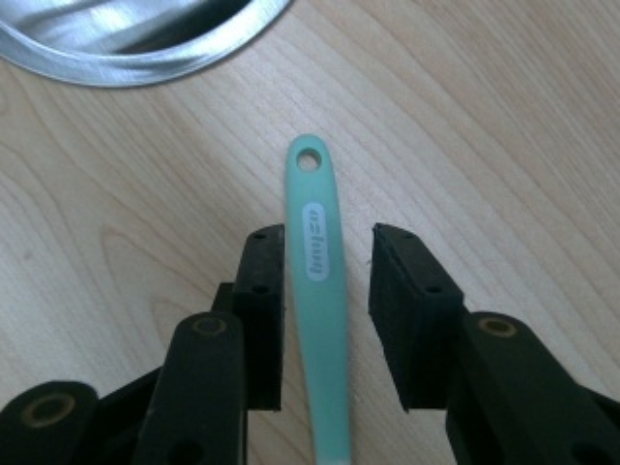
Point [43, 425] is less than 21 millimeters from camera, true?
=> No
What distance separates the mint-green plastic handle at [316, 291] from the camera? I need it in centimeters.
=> 13.4 centimeters
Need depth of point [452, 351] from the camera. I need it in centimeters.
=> 7.5 centimeters
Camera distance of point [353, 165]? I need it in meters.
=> 0.141 meters
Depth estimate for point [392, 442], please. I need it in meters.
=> 0.141 meters
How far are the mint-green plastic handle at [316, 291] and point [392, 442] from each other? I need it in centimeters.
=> 5.8 centimeters
